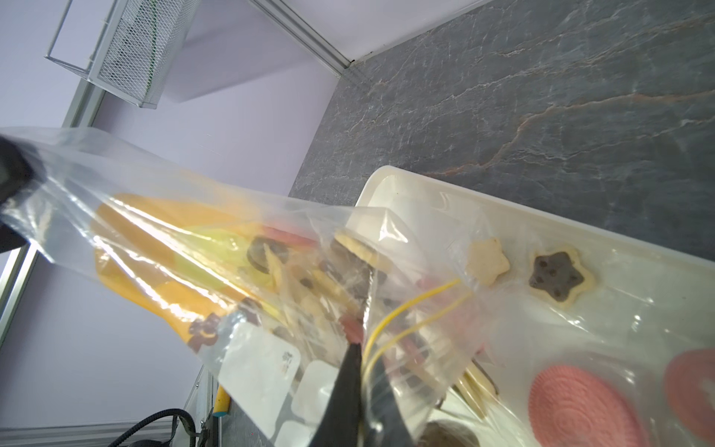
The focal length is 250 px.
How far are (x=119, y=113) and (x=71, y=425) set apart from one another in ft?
2.21

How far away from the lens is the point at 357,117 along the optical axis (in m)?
0.44

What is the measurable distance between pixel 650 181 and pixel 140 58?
576mm

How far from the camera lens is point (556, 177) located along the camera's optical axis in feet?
0.54

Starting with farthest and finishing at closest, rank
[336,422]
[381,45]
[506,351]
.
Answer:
[381,45], [506,351], [336,422]

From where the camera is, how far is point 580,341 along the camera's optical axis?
126mm

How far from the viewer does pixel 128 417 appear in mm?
627

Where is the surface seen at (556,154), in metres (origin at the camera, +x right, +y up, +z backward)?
(0.134, 0.039, -0.170)

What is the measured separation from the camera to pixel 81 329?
541 millimetres

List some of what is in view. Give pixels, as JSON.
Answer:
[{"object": "bag", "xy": [193, 232]}]

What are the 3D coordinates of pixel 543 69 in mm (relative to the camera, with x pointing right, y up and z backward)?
(145, 109, -197)

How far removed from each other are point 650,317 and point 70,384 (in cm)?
94.3

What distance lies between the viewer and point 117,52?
35.5cm

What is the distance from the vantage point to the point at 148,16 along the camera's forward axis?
36.9 centimetres

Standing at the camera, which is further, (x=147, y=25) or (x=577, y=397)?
(x=147, y=25)

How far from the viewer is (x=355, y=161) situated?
0.39 metres

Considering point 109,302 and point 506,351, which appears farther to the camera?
point 109,302
